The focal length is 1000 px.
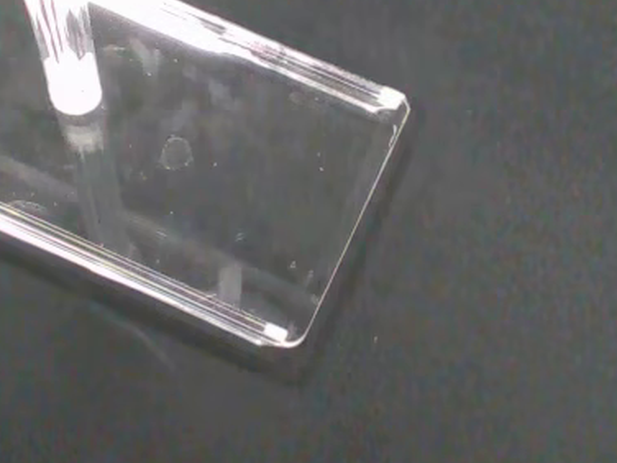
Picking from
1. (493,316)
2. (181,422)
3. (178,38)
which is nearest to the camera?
(181,422)

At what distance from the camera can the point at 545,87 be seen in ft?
1.13

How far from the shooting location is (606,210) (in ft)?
1.07

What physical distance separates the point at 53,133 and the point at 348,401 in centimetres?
12.5

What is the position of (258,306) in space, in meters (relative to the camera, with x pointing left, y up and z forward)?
(0.015, -0.022, 0.299)

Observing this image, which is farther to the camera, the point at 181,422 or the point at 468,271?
the point at 468,271

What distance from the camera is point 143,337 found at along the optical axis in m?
0.29

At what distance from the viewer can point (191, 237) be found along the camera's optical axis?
306 millimetres

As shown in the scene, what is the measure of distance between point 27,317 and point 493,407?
138mm

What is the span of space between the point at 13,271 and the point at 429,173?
13.3 centimetres

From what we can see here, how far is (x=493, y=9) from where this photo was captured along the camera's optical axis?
1.168 ft

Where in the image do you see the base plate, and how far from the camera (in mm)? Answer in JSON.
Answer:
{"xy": [256, 191], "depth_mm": 315}

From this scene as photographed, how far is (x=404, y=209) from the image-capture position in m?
0.32

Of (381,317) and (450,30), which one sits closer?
(381,317)

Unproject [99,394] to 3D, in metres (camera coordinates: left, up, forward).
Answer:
(0.059, -0.046, 0.285)

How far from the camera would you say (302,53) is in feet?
1.11

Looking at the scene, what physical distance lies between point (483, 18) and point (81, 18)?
5.76 inches

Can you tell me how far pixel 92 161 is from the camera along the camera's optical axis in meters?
0.31
